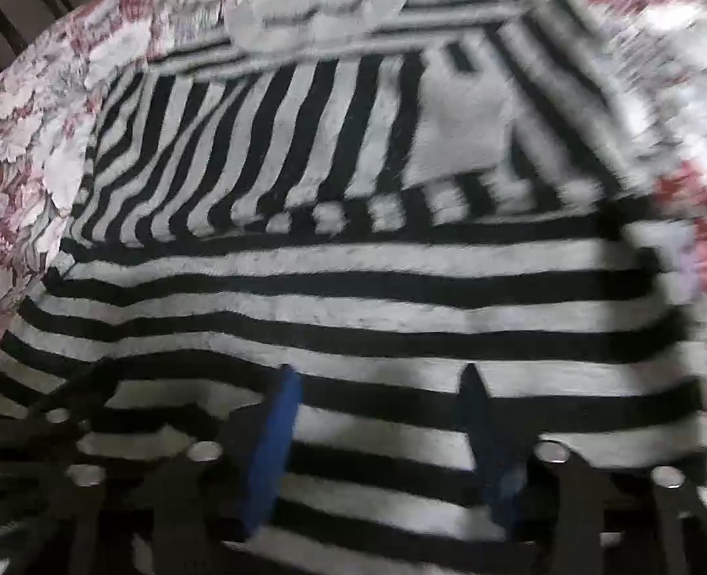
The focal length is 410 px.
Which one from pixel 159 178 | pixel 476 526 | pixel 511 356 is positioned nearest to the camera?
pixel 476 526

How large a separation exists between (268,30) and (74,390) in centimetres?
29.3

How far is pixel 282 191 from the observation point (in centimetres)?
20.7

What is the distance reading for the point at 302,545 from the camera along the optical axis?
0.397 feet

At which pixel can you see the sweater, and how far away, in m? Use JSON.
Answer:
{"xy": [377, 284], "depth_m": 0.176}

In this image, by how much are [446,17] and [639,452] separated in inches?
11.05

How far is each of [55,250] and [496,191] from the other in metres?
0.325

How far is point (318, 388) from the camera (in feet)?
0.511

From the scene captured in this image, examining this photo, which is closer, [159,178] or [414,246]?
[414,246]

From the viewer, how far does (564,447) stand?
0.249 feet

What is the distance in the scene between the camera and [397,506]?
127 mm

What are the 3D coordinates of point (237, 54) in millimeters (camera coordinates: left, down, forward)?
(96, -185, 277)

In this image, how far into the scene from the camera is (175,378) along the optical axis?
0.168m

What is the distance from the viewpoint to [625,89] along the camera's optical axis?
0.180 m

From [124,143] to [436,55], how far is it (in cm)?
23.4

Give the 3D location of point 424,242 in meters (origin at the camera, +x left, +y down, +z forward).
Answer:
(-0.031, -0.020, 0.178)

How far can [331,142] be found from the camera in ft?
0.685
